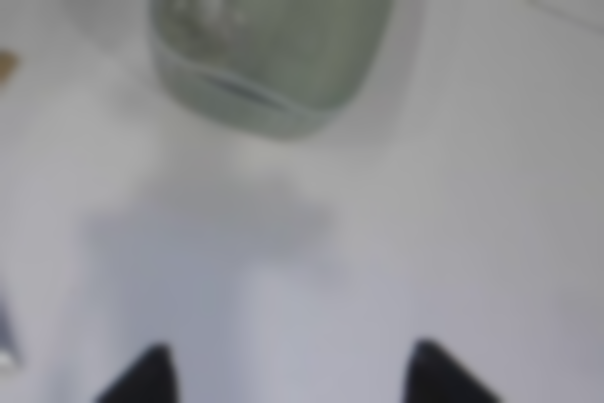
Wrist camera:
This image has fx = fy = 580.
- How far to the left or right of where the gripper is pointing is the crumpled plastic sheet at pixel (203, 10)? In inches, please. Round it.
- 2 inches to the left
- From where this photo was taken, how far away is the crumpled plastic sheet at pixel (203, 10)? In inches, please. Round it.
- 17 inches
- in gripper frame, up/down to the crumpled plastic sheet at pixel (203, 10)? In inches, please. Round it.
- 2 inches up
